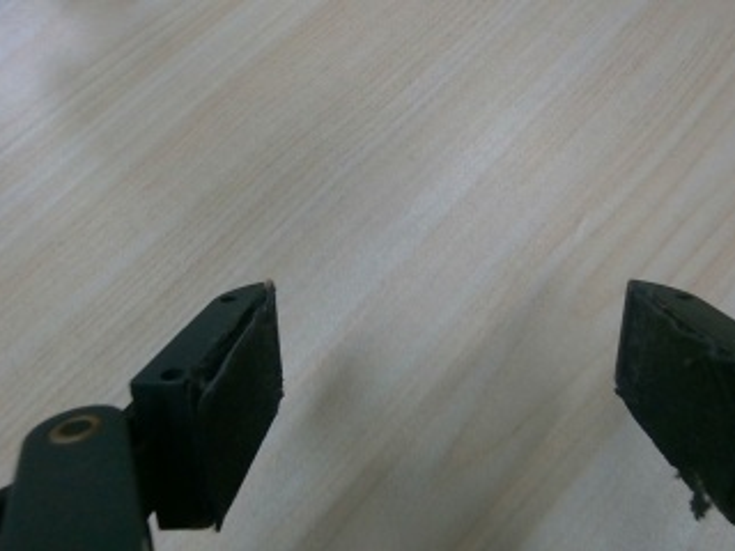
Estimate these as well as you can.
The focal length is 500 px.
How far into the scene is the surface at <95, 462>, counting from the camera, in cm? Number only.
6.0
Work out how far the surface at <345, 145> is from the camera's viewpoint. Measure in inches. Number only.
5.8
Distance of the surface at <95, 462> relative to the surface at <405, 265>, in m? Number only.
0.086
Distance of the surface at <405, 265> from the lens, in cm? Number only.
13.2
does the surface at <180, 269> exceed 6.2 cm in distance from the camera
yes
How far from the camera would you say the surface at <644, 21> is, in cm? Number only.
14.9
